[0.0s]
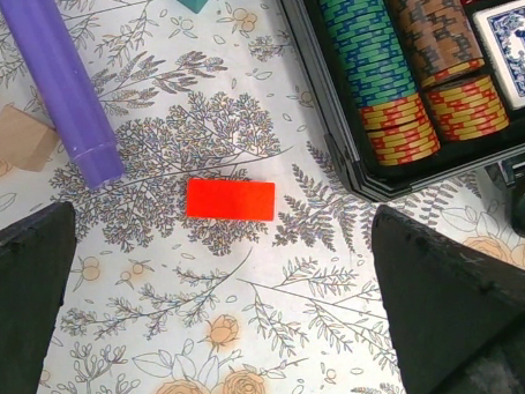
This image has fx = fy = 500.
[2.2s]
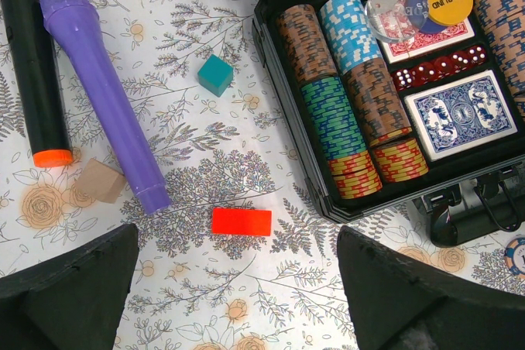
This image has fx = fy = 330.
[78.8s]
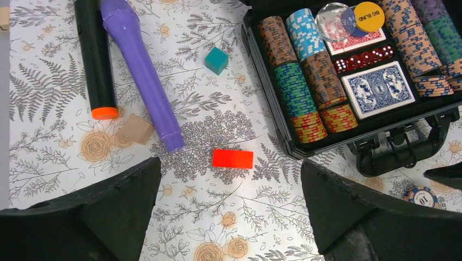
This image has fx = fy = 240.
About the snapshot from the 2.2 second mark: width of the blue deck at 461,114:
2.5 inches
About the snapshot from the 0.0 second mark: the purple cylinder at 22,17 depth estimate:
11.9 inches
